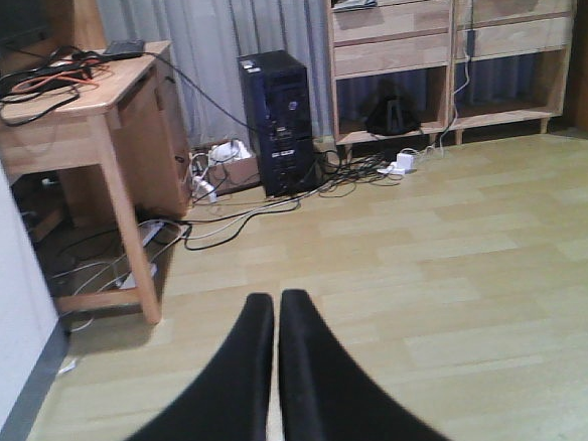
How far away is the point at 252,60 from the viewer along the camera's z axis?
7.826 ft

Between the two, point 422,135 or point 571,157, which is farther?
point 422,135

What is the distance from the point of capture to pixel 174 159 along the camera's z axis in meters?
2.190

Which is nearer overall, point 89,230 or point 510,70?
point 89,230

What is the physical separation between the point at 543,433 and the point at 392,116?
1761 millimetres

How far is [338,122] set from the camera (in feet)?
8.533

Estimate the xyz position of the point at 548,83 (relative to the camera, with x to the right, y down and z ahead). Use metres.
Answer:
(1.347, -0.732, 2.698)

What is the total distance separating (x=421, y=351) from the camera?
1.401 metres

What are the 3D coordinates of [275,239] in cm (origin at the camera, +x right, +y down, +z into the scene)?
(-7.6, 7.6, 201.7)

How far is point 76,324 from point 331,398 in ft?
5.778

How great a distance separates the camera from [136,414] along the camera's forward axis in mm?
1295

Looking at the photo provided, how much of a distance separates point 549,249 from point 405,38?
119.8 centimetres

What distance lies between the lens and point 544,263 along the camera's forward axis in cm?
171.1

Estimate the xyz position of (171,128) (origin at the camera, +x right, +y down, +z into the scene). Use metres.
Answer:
(-0.545, -0.410, 2.191)

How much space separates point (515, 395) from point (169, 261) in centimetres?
126.3

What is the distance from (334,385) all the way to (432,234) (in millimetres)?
1933

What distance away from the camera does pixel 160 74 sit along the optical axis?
6.798ft

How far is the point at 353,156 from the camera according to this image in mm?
2707

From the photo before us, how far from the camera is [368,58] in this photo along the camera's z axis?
2419 mm

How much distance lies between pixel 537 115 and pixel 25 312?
8.257 feet

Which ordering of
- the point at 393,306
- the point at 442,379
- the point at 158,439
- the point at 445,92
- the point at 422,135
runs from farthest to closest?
the point at 422,135, the point at 445,92, the point at 393,306, the point at 442,379, the point at 158,439

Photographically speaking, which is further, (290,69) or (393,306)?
(290,69)

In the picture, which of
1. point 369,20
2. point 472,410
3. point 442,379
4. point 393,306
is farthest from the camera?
point 369,20
